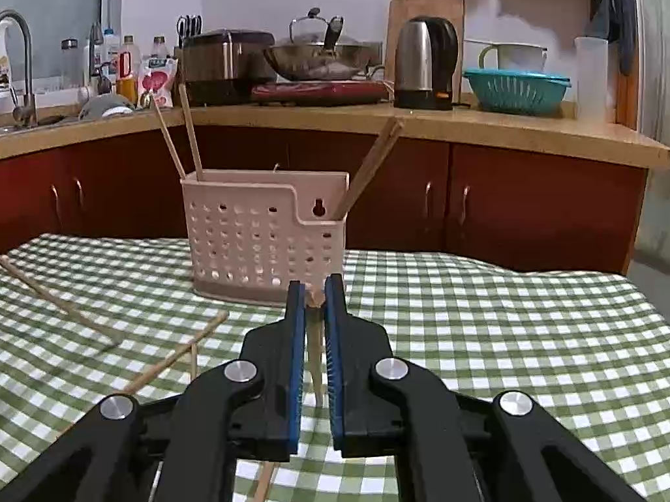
**Quick check: width of the pink perforated utensil basket? Reply in plain English.**
Maybe 18.1 cm.

**Where along the depth axis is the cloth located at 609,375, counting from the camera? Reply in plain English.**
Around 28.0 cm.

**What depth would a depth sensor at the camera report for the pink perforated utensil basket? Reply in plain English.**
Roughly 42.8 cm from the viewpoint.

**I want to know how far the cloth located at 609,375 is from the pink perforated utensil basket located at 261,231. Reply in plain English.**
They're about 39.8 cm apart.

